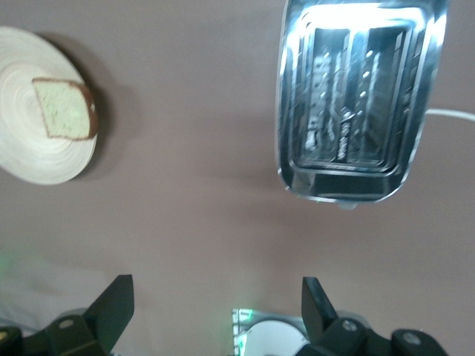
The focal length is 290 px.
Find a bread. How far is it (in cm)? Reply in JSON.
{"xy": [67, 100], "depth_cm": 51.8}
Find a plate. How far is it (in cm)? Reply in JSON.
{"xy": [38, 159], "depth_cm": 62.0}
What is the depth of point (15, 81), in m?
0.572
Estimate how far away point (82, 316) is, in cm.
11.3
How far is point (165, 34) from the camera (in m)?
0.495
